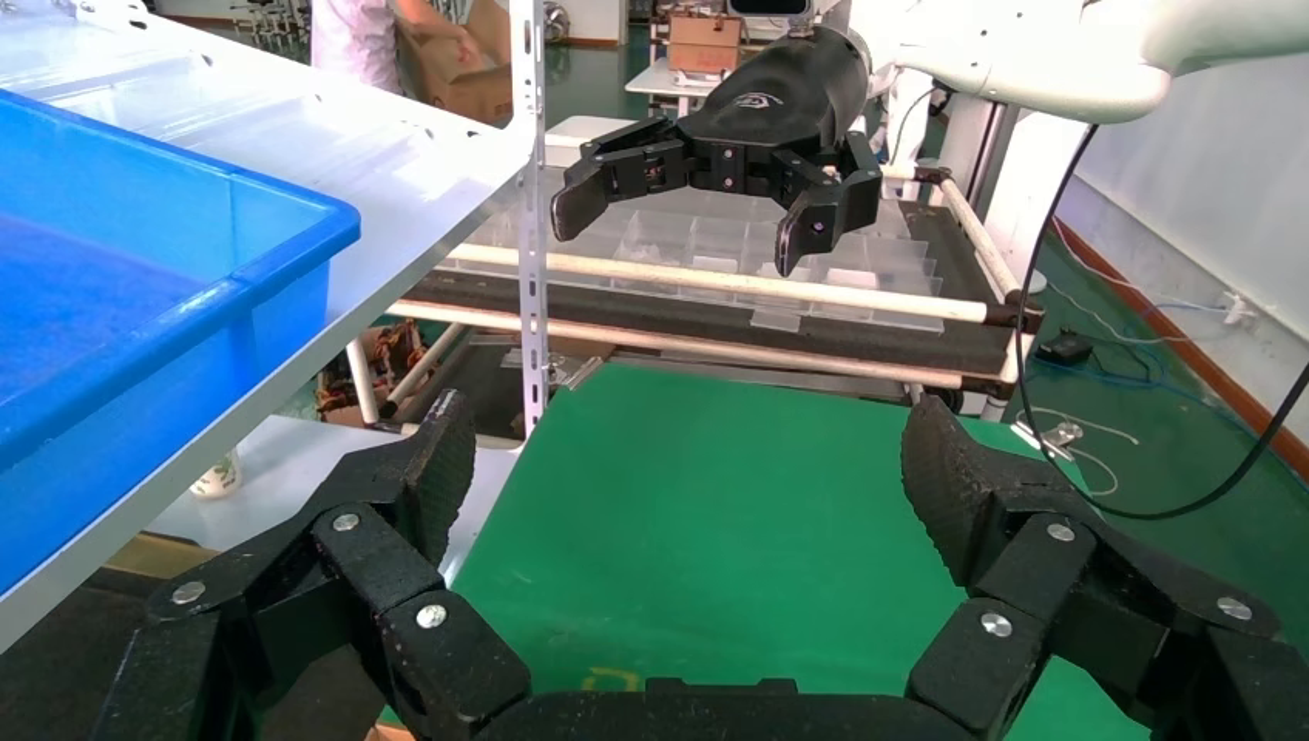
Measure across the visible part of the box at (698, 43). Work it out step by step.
Real size ≈ 32.4 cm
Edge pixels: (670, 42), (738, 46)
Size in the image = √((738 - 670)² + (46 - 42)²) = 68 px
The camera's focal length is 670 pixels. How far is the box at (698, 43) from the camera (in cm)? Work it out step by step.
Depth = focal length · real size / size in the image = 670 · 32.4 / 68 = 319.2 cm
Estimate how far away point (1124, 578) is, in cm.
10.5
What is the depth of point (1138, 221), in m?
2.705
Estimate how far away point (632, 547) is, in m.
0.584
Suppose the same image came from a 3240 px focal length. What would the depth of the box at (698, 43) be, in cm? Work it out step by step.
Depth = focal length · real size / size in the image = 3240 · 32.4 / 68 = 1543.8 cm
